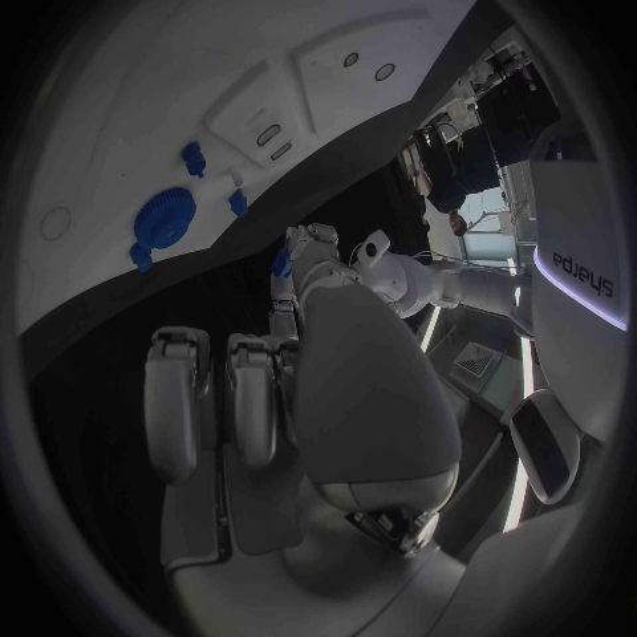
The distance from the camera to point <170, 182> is 97 mm.
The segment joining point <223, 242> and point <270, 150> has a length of 225 mm.
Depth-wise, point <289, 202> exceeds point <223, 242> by 60 mm.
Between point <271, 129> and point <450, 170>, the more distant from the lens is point <450, 170>.
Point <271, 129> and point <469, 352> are 3128 mm apart.
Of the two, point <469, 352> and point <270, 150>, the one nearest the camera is point <270, 150>.
